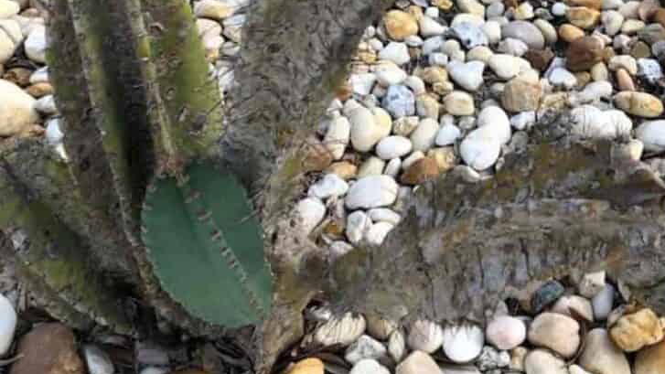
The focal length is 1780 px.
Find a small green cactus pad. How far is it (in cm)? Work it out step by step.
Position in the image: (208, 246)
Edge pixels: (174, 176), (243, 325)
Size in the image = sqrt((243 - 174)^2 + (325 - 176)^2) = 164 px
True size: about 10.6 cm
Depth = focal length * true size / size in the image = 1780 * 10.6 / 164 = 115.0 cm
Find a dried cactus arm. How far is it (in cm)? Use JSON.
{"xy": [516, 233], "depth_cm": 107.4}
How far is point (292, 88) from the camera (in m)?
1.122
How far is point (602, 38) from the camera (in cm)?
160.6
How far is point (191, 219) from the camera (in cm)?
115.5
